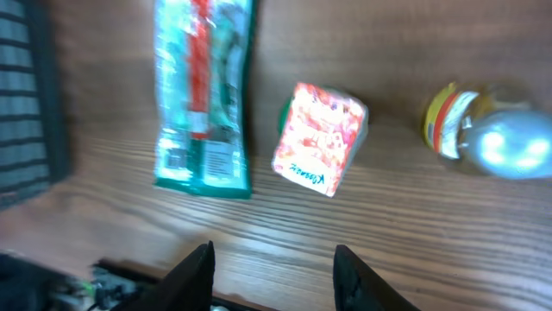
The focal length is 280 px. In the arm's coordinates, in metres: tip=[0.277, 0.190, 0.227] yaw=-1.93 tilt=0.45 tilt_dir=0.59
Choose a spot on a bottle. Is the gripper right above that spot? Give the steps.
Bottle: pixel (487, 130)
Spot straight below the gripper: (335, 175)
Gap right in the picture ≈ 0.076 m
Gap up in the picture ≈ 0.040 m
Picture right, in the arm's axes = (cos(yaw), sin(yaw)) = (cos(-1.93), sin(-1.93)) = (-0.352, -0.936)
Picture up, in the arm's axes = (-sin(yaw), cos(yaw)) = (0.936, -0.352)
Move = gap right * picture right + gap up * picture up = 0.076 * (-0.352, -0.936) + 0.040 * (0.936, -0.352) = (0.011, -0.085) m
Target = tip + move = (0.277, 0.190) + (0.011, -0.085) = (0.288, 0.105) m
Length of the move = sqrt(0.011^2 + (-0.085)^2) = 0.086 m
Lined up (within 0.02 m)? 0.086 >= 0.02, so no
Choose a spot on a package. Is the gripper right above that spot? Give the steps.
Package: pixel (203, 27)
Spot straight below the gripper: (335, 175)
Gap right in the picture ≈ -0.151 m
Gap up in the picture ≈ 0.132 m
Picture right, in the arm's axes = (cos(yaw), sin(yaw)) = (cos(-1.93), sin(-1.93)) = (-0.352, -0.936)
Picture up, in the arm's axes = (-sin(yaw), cos(yaw)) = (0.936, -0.352)
Move = gap right * picture right + gap up * picture up = -0.151 * (-0.352, -0.936) + 0.132 * (0.936, -0.352) = (0.177, 0.095) m
Target = tip + move = (0.277, 0.190) + (0.177, 0.095) = (0.454, 0.285) m
Length of the move = sqrt(0.177^2 + 0.095^2) = 0.201 m
Lined up (within 0.02 m)? 0.201 >= 0.02, so no
